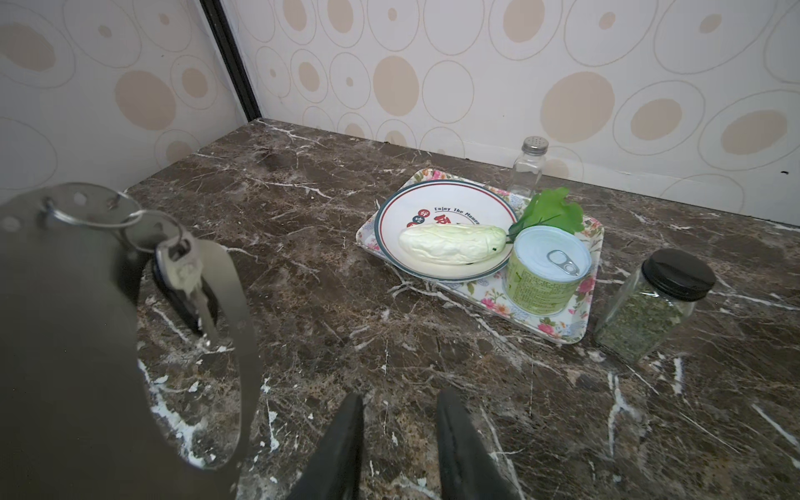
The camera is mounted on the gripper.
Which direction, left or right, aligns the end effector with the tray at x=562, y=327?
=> Right.
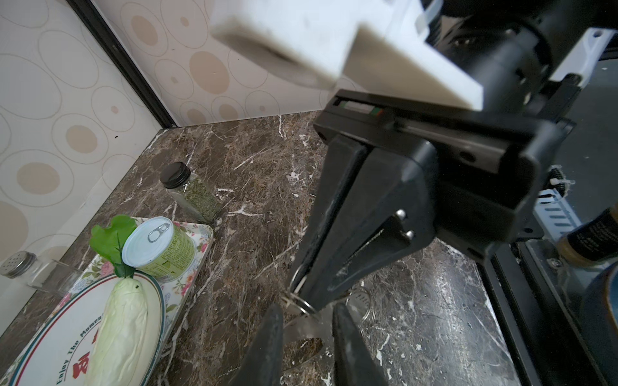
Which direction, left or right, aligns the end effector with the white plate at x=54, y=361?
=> Left.
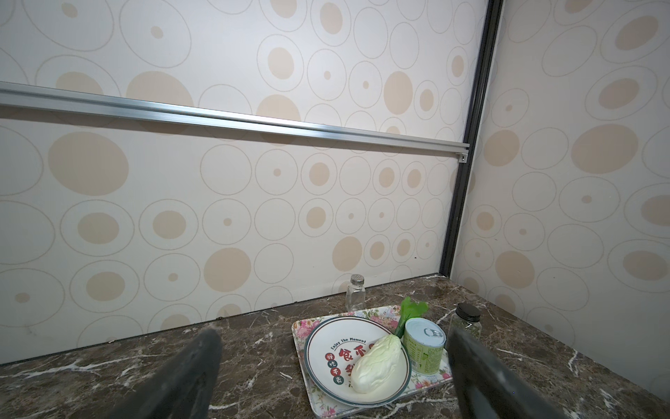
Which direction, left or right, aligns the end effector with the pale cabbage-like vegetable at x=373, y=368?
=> Right.
